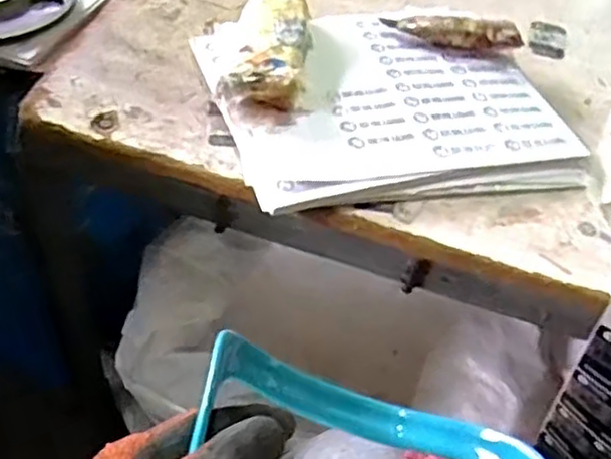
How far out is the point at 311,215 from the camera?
0.506m

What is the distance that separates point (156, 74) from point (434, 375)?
1.227 feet

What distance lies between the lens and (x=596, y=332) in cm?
50.0

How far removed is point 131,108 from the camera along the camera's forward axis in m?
0.539

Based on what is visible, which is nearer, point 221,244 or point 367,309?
point 221,244

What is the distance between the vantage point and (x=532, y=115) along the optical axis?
58.5 cm

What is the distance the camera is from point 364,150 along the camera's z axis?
524mm

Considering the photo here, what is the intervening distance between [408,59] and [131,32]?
240mm

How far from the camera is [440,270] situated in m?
0.506

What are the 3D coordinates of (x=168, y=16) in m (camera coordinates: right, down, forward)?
(-0.124, -0.191, 0.626)

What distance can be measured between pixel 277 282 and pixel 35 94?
0.372 m

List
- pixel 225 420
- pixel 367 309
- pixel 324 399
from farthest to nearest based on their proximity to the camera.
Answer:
pixel 367 309 > pixel 324 399 > pixel 225 420

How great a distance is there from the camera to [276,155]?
0.505 meters

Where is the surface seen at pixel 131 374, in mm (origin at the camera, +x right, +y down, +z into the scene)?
(-146, 122, 584)

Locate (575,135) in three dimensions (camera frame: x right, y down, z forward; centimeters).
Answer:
(21.1, -7.4, 57.7)

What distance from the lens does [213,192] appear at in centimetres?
50.7

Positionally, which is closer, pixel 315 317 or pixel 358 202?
pixel 358 202

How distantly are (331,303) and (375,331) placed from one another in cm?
5.8

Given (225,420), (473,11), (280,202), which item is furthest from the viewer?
(473,11)

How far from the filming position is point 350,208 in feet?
1.647

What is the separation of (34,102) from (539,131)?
39.4 cm

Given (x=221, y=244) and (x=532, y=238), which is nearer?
(x=532, y=238)

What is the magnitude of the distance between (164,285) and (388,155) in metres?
0.225
